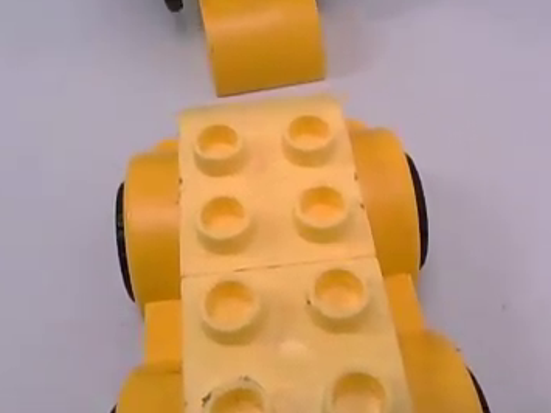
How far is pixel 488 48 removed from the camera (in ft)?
0.59

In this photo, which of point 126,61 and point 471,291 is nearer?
point 471,291

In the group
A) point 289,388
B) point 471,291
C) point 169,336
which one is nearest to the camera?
point 289,388

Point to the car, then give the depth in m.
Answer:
(281, 244), 0.099 m

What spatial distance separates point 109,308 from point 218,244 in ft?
0.17

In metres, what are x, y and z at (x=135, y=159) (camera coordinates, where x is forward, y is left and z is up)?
(0.124, 0.028, 0.010)

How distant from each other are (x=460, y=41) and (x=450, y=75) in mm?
16

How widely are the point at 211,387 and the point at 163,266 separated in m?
0.03

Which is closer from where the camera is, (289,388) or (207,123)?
(289,388)

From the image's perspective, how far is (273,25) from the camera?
6.51 inches

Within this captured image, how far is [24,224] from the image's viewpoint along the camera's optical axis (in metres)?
0.15

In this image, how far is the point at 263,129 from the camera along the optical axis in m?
0.11

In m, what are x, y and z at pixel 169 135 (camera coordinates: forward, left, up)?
(0.167, 0.029, 0.019)

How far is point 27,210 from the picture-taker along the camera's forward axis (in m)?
0.15

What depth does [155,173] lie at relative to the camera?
4.64 inches

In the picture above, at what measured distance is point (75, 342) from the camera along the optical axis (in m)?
0.13

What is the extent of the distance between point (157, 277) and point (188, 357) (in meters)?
0.03

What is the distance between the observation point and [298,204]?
0.10 metres
